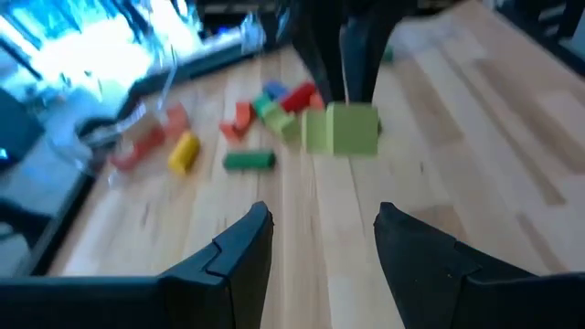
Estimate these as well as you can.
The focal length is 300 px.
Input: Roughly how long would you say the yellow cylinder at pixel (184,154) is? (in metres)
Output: 0.067 metres
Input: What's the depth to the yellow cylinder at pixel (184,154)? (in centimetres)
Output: 45.7 centimetres
